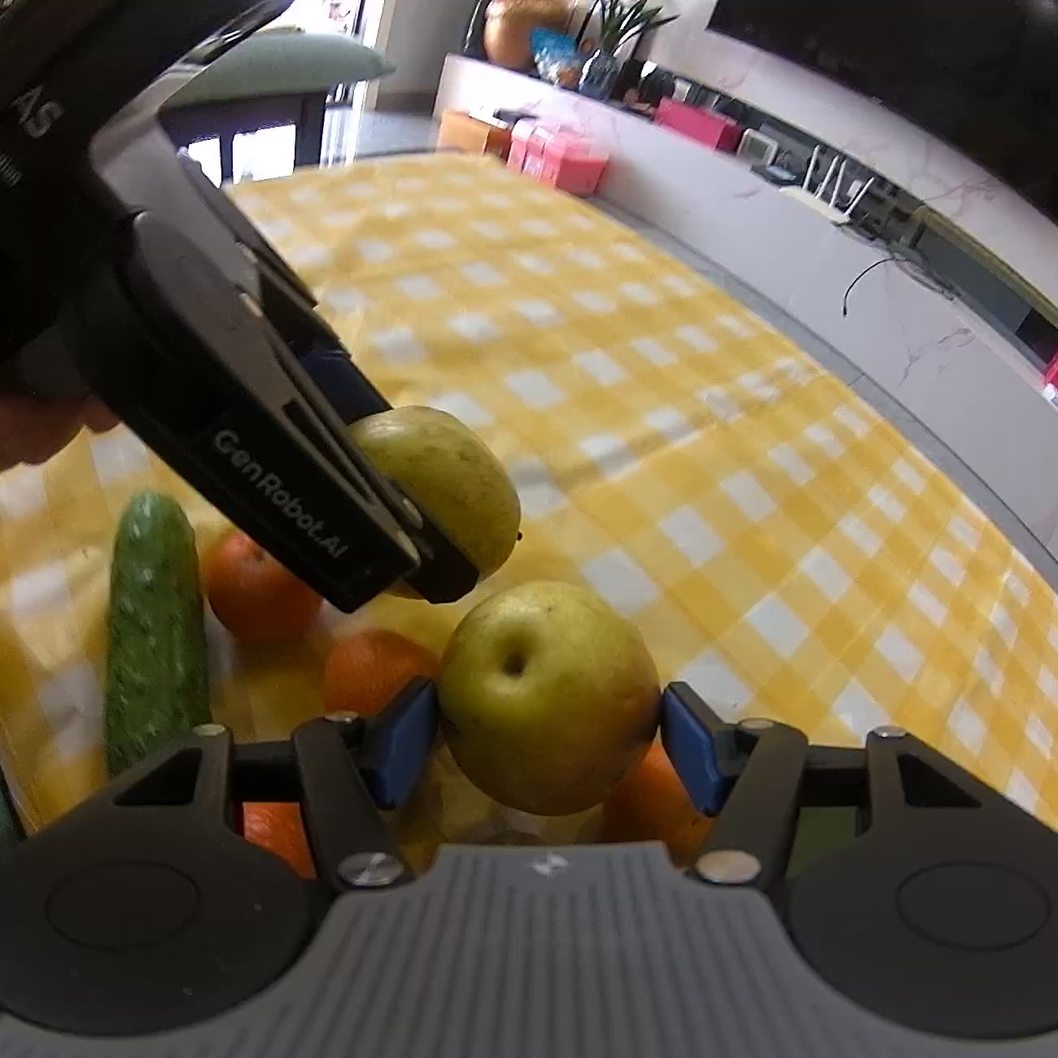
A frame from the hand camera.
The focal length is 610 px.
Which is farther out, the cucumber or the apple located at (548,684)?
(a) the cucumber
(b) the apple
a
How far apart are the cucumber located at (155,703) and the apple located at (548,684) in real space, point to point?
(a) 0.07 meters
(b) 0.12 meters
b
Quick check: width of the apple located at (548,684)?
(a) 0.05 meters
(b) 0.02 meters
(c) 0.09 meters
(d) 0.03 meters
a
